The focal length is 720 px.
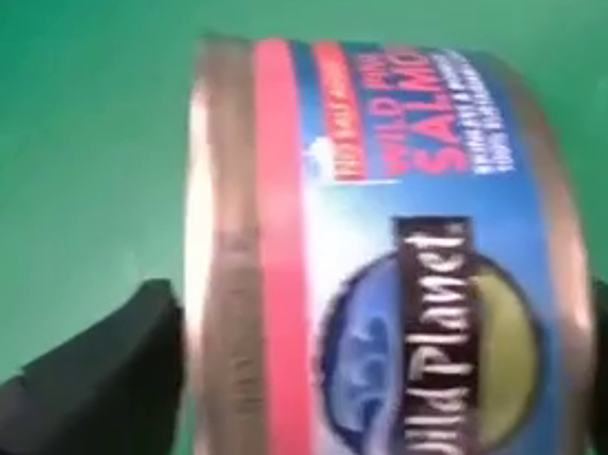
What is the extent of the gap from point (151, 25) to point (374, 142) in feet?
0.362

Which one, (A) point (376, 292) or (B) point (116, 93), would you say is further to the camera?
(B) point (116, 93)

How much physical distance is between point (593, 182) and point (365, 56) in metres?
0.093

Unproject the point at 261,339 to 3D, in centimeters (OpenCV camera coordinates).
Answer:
(-0.5, 1.2, 8.0)

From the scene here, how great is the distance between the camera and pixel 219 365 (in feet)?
0.263

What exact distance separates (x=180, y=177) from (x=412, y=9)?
2.83 inches

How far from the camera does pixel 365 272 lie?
81 millimetres

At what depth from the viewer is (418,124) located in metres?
0.089

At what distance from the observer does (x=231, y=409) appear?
0.080m

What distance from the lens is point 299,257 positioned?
8.1 centimetres

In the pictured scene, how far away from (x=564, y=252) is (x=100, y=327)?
57 mm

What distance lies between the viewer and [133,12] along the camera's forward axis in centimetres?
17.9

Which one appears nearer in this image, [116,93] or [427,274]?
[427,274]

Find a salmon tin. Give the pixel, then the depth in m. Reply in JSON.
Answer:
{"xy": [390, 310], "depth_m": 0.081}

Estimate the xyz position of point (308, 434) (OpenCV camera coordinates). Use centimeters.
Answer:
(0.0, 2.3, 8.1)

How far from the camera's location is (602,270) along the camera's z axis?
0.535ft

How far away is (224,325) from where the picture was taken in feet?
0.262
